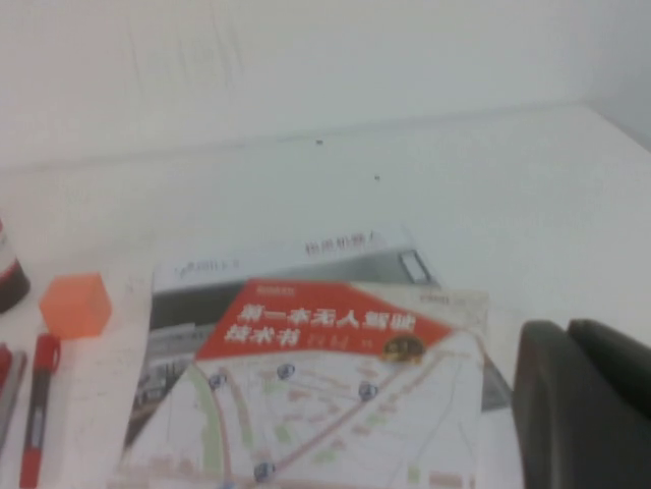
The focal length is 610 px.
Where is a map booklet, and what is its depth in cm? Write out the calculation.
Position in the image: (321, 384)
Edges: (176, 384), (481, 384)
Apparent size = 481 - 176 = 305 px
Physical size ≈ 17.8 cm
Distance from the camera = focal length × physical size / apparent size = 610 × 17.8 / 305 = 35.6 cm
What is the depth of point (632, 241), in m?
0.485
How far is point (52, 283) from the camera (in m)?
0.471
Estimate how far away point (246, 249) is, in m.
0.554
